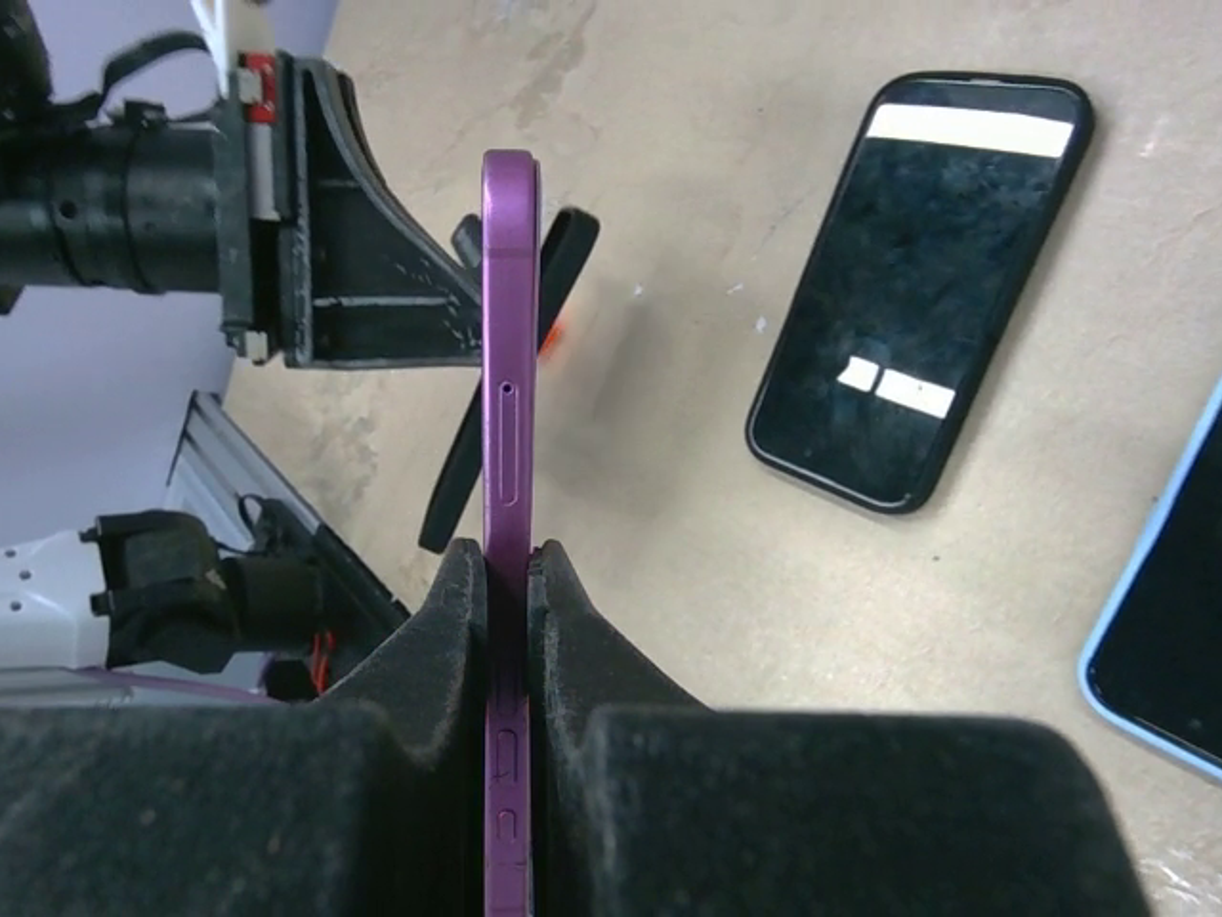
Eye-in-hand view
* **the black phone at [972, 138] actual length:** 15cm
* **width of the black phone at [972, 138]:** 7cm
* **the black phone at [972, 138] depth estimate:** 28cm
* **3D dist the black phone at [972, 138] to the purple phone at [506, 163]:** 23cm
